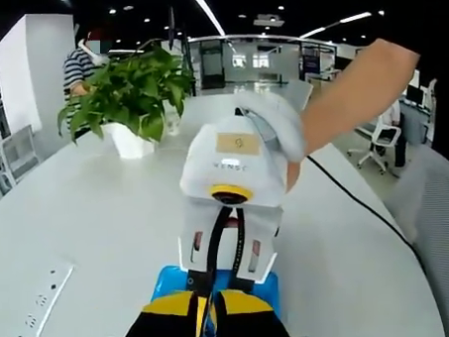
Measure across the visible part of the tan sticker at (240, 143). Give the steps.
Real size ≈ 2.4 cm
Opposite edges: (217, 142), (259, 145)
Size in pixels = √((259 − 217)² + (145 − 142)²) = 42 px
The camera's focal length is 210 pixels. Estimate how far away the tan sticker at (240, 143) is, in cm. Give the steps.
Depth = focal length × real size ÷ size in pixels = 210 × 2.4 ÷ 42 = 12.0 cm
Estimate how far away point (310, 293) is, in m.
0.214
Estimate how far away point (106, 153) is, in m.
0.690
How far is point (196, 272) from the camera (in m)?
0.167
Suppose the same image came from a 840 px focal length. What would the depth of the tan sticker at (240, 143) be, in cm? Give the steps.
Depth = focal length × real size ÷ size in pixels = 840 × 2.4 ÷ 42 = 48.0 cm
